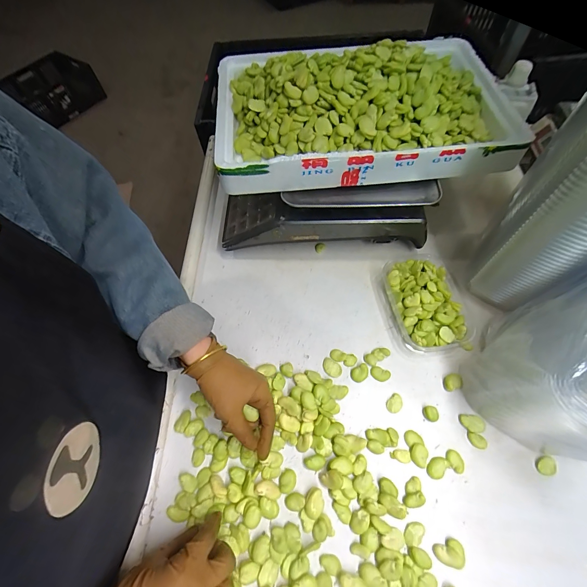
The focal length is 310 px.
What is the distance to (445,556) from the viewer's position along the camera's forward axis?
1.153ft

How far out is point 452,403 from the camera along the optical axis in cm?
43.4

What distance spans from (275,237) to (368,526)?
16.02 inches

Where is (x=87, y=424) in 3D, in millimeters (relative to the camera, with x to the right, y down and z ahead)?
(-159, 101, 239)

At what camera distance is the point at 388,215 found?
0.466m

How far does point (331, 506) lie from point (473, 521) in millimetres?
169

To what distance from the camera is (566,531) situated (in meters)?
0.362

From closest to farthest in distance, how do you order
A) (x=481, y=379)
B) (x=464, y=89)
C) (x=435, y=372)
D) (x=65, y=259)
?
(x=65, y=259), (x=481, y=379), (x=435, y=372), (x=464, y=89)

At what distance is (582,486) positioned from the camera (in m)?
0.378

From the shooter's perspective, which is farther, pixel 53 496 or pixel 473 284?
pixel 473 284

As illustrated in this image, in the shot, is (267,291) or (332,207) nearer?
(332,207)

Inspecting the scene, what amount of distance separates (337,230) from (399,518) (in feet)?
1.290

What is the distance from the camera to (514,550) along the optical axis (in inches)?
14.07

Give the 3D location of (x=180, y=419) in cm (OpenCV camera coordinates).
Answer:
(-15.7, 17.5, 42.9)

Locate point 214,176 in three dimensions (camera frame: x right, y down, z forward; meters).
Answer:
(-0.164, -0.242, 0.639)

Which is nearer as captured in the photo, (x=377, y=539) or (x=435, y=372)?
(x=377, y=539)

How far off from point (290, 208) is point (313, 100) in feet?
0.488

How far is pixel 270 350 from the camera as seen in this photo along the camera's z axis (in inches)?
18.87

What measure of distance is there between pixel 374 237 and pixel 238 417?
344 millimetres

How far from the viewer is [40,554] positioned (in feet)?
0.676

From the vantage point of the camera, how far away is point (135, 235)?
14.75 inches

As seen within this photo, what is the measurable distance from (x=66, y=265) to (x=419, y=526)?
0.455 metres

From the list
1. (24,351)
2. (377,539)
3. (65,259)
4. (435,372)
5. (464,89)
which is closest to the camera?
(24,351)
